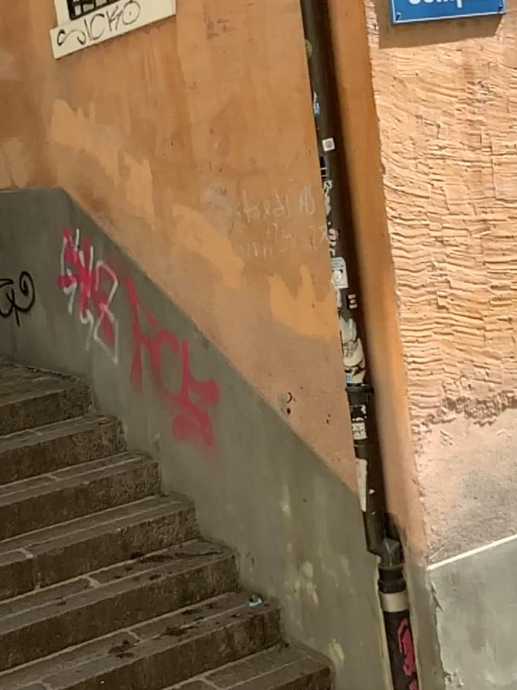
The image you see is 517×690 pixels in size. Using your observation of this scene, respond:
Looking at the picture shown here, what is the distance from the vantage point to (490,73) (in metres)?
4.31

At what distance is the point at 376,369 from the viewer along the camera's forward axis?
4.14 meters

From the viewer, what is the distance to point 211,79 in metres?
4.77

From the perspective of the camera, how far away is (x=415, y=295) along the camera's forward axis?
417 centimetres

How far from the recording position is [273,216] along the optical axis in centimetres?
455

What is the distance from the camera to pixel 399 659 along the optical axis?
14.4 feet

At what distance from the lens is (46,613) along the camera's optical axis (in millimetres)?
4872

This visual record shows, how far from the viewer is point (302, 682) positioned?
4786 mm

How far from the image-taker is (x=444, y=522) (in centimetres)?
432

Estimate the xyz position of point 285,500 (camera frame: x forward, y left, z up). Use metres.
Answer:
(4.78, -0.11, -0.61)
